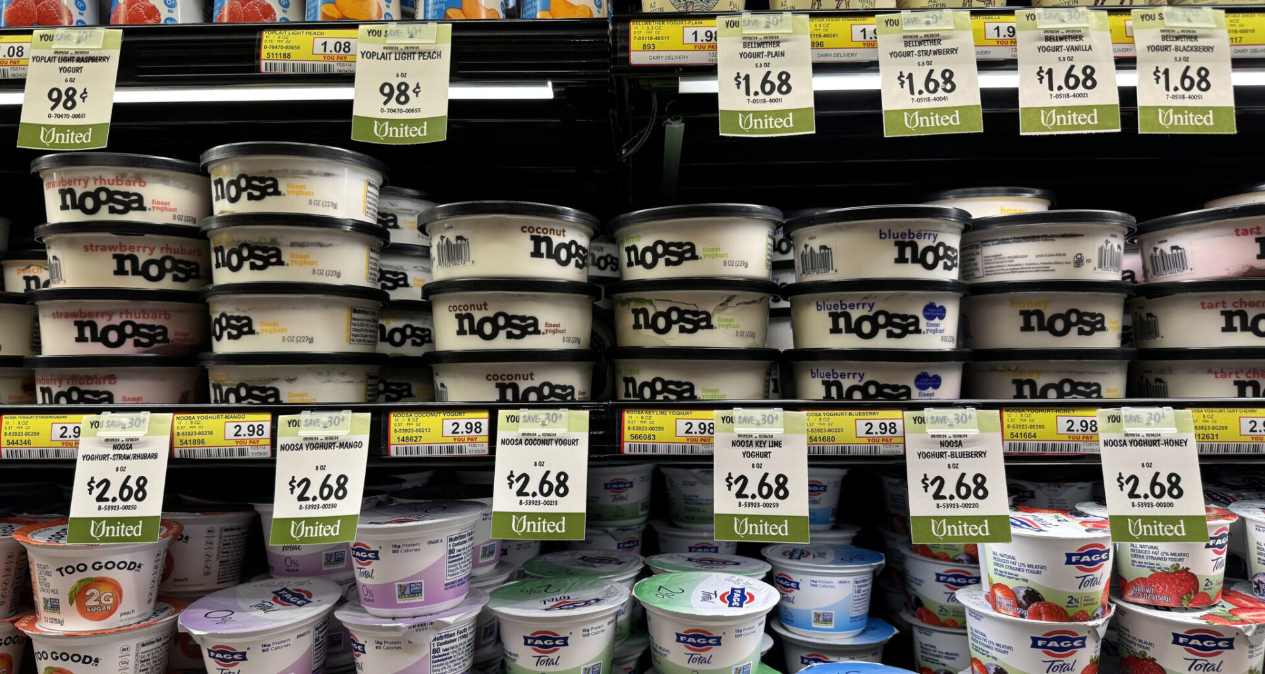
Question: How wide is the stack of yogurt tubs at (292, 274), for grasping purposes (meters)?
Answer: 0.109 m

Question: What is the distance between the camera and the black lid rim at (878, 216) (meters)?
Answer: 0.462 m

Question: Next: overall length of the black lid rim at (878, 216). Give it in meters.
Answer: 0.119 m

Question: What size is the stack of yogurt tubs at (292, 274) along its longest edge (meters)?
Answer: 0.169 m

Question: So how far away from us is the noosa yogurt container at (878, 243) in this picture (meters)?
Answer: 0.465 m

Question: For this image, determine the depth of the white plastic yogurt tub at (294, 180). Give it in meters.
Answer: 0.477 m

